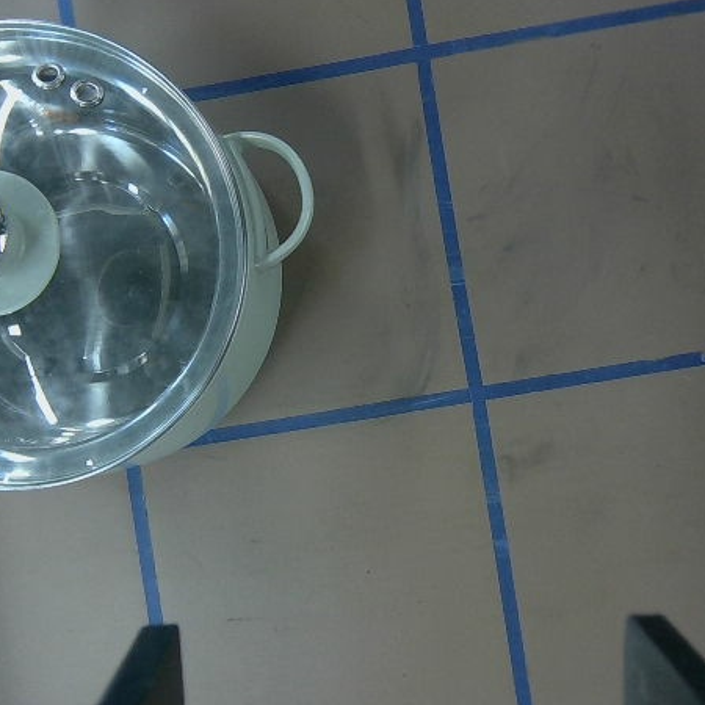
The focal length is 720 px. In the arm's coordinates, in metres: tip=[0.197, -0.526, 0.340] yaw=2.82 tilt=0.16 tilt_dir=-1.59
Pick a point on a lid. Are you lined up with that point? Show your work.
Lid: pixel (43, 237)
Going straight down, the gripper lands at: (387, 478)
Offset right in the image ≈ -0.158 m
Offset up in the image ≈ 0.132 m
Image right, in the arm's axes = (cos(yaw), sin(yaw)) = (cos(2.82), sin(2.82)) = (-0.949, 0.316)
Image up, in the arm's axes = (-sin(yaw), cos(yaw)) = (-0.316, -0.949)
Move = offset right * image right + offset up * image up = -0.158 * (-0.949, 0.316) + 0.132 * (-0.316, -0.949) = (0.108, -0.175) m
New position = tip + move = (0.197, -0.526) + (0.108, -0.175) = (0.305, -0.701) m
Distance to move = sqrt(0.108^2 + (-0.175)^2) = 0.206 m
Lined up (within 0.02 m)? 0.206 >= 0.02, so no
